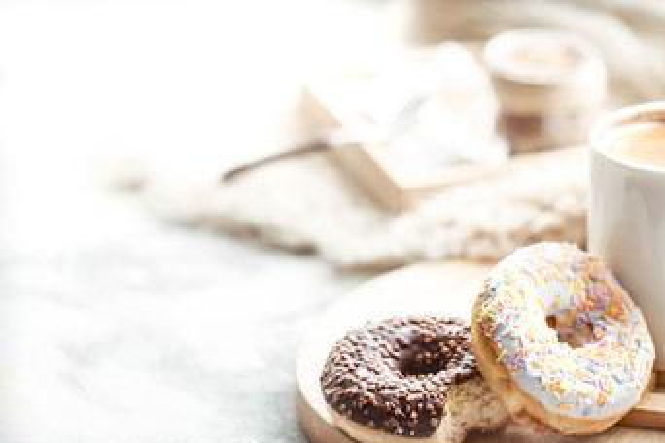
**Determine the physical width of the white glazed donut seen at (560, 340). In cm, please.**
about 8.8 centimeters

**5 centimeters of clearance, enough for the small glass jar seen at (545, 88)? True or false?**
false

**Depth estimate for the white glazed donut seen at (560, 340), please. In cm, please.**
about 79.3 centimeters

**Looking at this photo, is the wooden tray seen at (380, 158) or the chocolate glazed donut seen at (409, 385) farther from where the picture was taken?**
the wooden tray

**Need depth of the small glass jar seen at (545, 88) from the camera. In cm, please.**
about 97.5 centimeters

